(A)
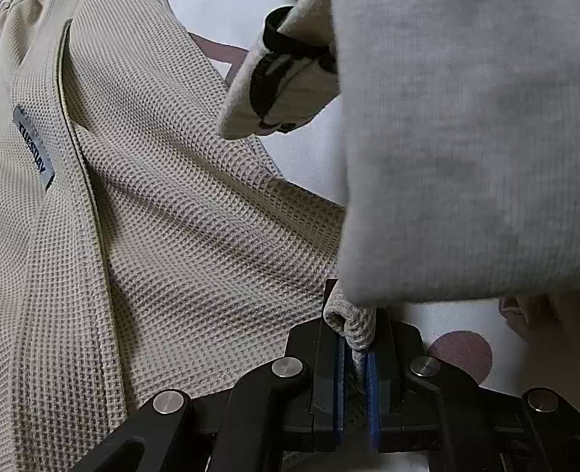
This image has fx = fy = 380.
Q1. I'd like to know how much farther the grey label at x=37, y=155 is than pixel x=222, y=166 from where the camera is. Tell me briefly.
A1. 0.04 m more distance.

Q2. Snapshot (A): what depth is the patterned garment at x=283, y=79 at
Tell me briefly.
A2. Its depth is about 0.08 m.

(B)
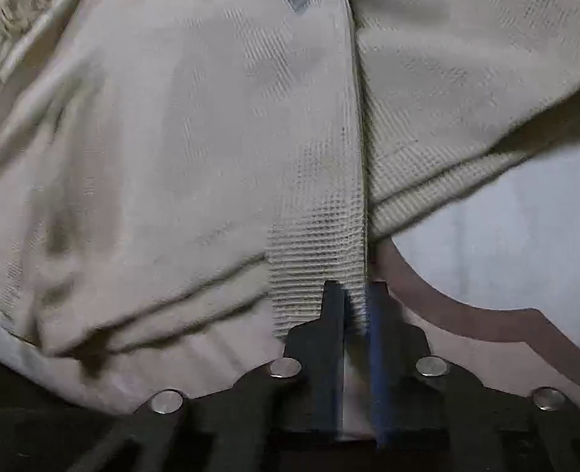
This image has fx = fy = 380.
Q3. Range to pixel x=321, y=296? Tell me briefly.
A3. It's 0.11 m away.

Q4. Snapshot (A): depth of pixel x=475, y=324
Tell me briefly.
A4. Roughly 0.10 m from the viewpoint.

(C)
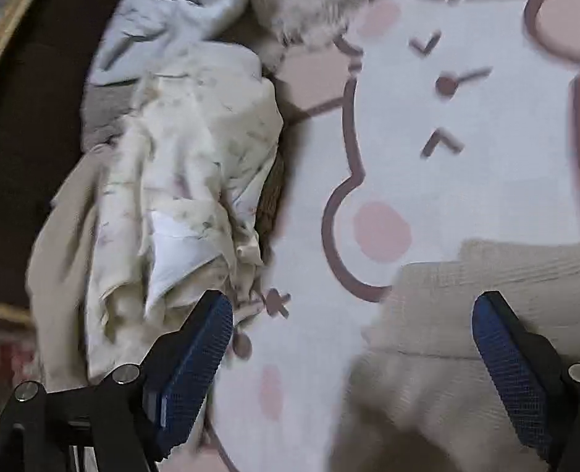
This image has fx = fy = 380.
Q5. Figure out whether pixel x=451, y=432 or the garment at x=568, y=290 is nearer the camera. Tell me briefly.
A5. Closer: the garment at x=568, y=290

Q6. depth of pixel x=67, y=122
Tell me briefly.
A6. That's 0.55 m.

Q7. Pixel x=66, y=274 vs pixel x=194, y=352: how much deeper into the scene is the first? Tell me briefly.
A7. That's about 0.26 m.

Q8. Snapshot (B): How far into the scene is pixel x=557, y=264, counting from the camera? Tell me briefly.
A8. It's 0.10 m away.

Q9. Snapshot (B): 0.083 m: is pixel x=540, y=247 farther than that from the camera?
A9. Yes.

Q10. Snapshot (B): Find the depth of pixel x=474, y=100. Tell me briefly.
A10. Approximately 0.11 m.

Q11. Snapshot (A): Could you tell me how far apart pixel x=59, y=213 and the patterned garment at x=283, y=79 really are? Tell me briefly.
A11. It comes to 0.11 m.

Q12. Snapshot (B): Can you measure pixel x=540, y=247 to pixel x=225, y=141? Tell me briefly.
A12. ~0.13 m

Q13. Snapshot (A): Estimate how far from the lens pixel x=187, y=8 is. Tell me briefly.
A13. The camera is 0.19 m from pixel x=187, y=8.

